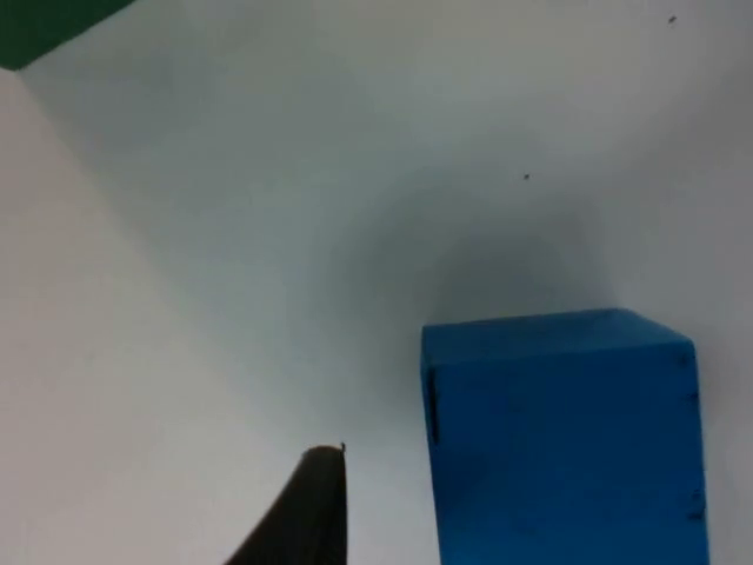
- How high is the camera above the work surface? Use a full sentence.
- The camera is 178 mm above the work surface.
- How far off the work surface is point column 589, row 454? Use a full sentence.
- Relative to the work surface, the height of point column 589, row 454 is 49 mm.
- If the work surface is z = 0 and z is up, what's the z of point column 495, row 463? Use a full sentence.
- Measured up from the work surface, point column 495, row 463 is at 49 mm.
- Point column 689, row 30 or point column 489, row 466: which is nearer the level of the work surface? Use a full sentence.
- The one that's lower is point column 689, row 30.
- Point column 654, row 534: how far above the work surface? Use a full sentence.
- Relative to the work surface, the height of point column 654, row 534 is 49 mm.
